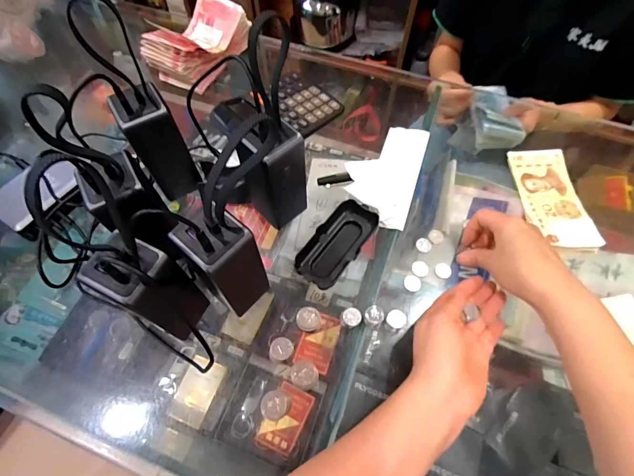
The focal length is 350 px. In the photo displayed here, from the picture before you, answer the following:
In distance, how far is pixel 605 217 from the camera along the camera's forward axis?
1.355m

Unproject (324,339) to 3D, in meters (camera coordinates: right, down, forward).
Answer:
(0.012, 0.155, 0.534)

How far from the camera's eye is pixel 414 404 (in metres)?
0.277

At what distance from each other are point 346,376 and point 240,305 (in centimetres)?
12.9

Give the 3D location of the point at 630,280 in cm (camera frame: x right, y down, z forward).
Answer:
(47.6, 6.4, 53.1)

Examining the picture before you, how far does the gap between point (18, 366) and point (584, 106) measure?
1.113 meters

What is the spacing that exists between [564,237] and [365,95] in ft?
4.121

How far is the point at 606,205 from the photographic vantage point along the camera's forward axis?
133.6 centimetres

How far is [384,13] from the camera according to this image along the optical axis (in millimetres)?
1379

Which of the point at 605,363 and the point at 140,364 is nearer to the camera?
the point at 605,363

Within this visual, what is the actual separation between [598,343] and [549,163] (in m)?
0.282

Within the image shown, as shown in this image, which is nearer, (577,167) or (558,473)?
(558,473)

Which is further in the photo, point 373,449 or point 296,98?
point 296,98

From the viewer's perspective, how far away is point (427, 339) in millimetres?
305

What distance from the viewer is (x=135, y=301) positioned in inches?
10.13

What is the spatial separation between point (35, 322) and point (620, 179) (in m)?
1.790

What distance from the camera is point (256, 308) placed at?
0.565m

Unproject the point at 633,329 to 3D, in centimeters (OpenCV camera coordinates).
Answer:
(33.4, 9.7, 36.9)

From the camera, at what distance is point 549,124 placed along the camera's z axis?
2.360ft

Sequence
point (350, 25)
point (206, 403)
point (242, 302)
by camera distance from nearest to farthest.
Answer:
point (242, 302) < point (206, 403) < point (350, 25)

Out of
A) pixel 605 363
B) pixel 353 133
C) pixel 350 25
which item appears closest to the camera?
pixel 605 363

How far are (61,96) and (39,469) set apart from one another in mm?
1495

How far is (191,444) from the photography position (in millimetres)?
484
